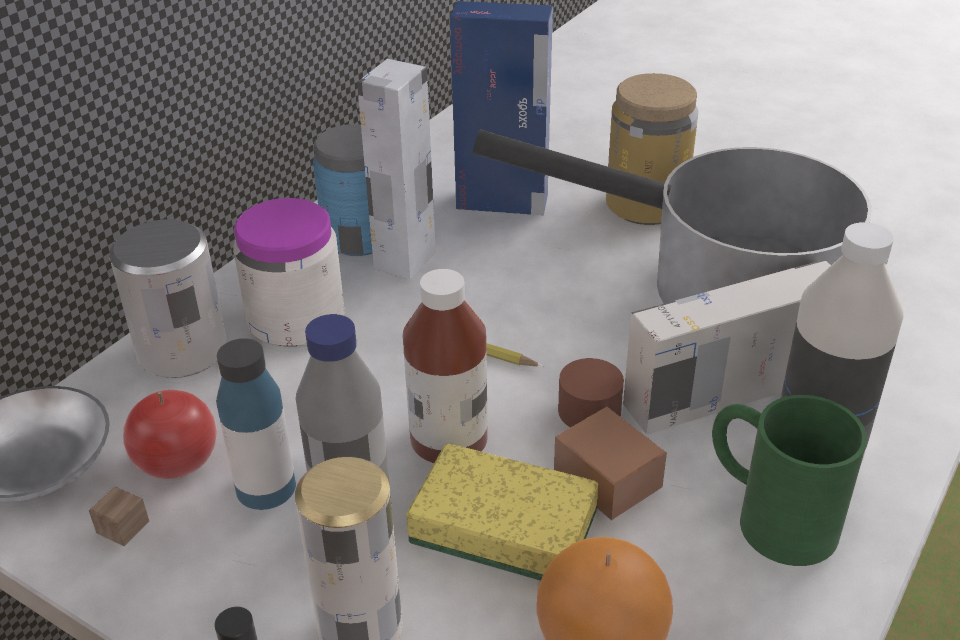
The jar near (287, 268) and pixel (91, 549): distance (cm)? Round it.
Approx. 26 cm

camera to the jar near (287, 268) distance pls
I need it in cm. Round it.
Approx. 87 cm

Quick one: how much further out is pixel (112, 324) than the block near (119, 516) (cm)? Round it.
Approx. 33 cm

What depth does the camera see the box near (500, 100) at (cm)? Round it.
Approx. 101 cm

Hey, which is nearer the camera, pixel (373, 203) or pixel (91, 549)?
Pixel (91, 549)

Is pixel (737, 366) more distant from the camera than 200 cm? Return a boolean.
False

